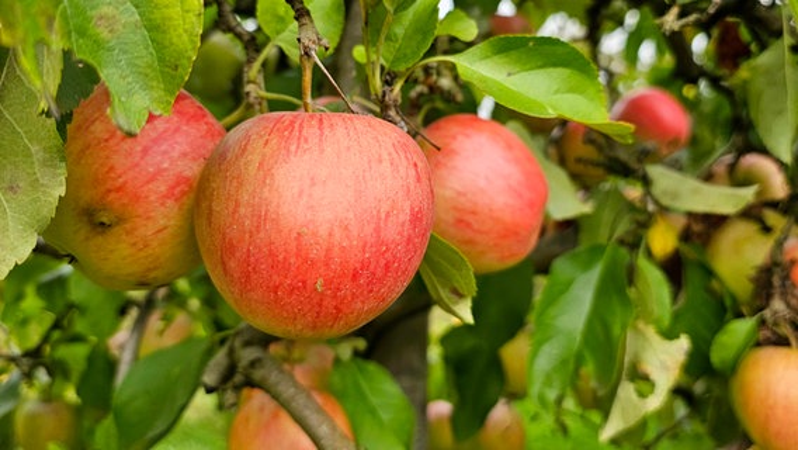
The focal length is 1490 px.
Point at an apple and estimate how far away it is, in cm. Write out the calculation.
Position in the image: (314, 220)
Edges: (207, 267), (429, 169)
Span in the image = sqrt((429 - 207)^2 + (267 - 169)^2) = 243 px
Real span ≈ 7.6 cm
Depth = focal length * real span / span in the image = 1490 * 7.6 / 243 = 46.6 cm
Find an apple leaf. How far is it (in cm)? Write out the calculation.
Position in the image: (540, 80)
Edges: (432, 58), (631, 127)
Span in the image = sqrt((631 - 432)^2 + (127 - 58)^2) = 211 px
Real span ≈ 7.4 cm
Depth = focal length * real span / span in the image = 1490 * 7.4 / 211 = 52.3 cm
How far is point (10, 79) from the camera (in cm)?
46.2
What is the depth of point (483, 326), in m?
0.754
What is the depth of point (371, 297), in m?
0.476
